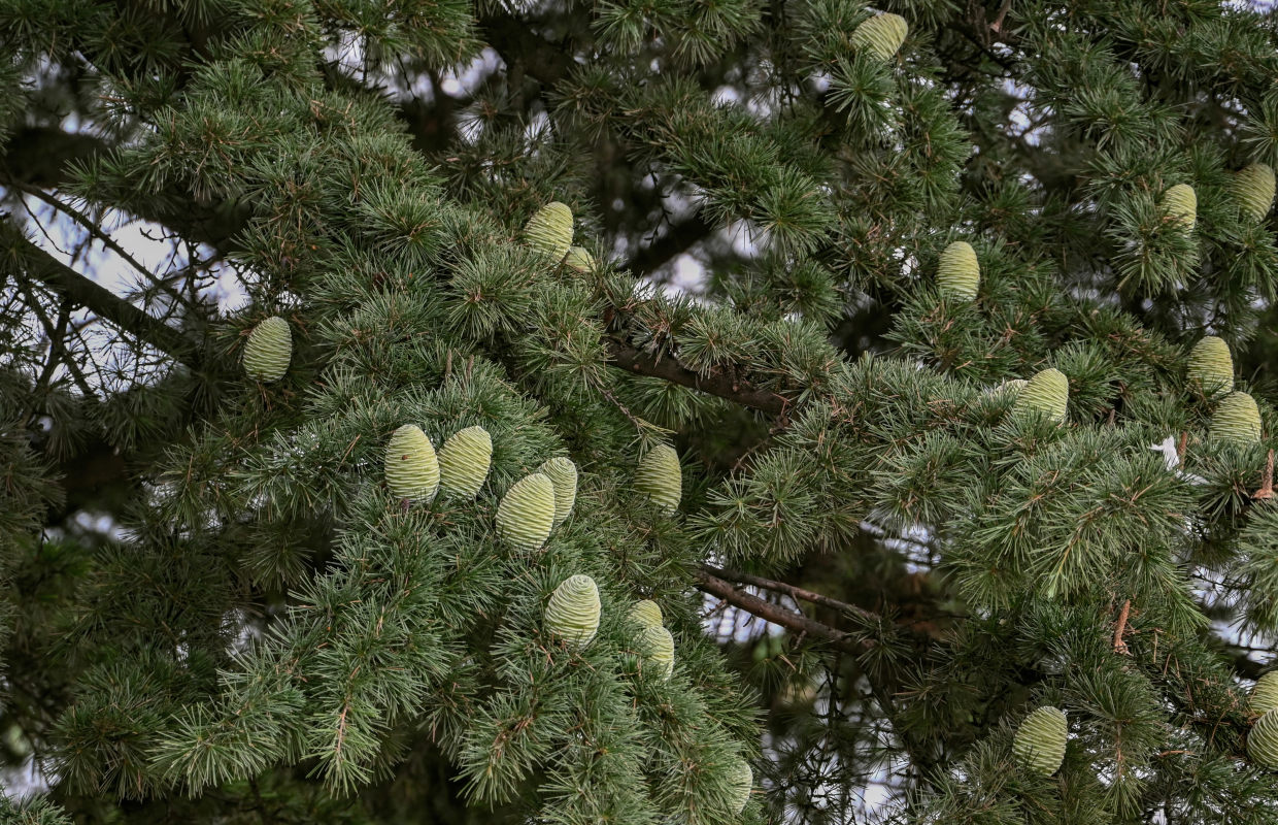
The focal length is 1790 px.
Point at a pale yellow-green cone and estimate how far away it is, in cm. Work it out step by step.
Location: (411, 464)
Edges: (405, 425), (416, 500)
Span in the image = √((416 - 405)² + (500 - 425)²) = 76 px
Real span ≈ 7.8 cm
Distance from the camera = focal length · real span / span in the image = 1790 · 7.8 / 76 = 183.7 cm
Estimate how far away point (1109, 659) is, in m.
2.178
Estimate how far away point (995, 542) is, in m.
1.820
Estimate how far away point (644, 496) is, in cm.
226.5
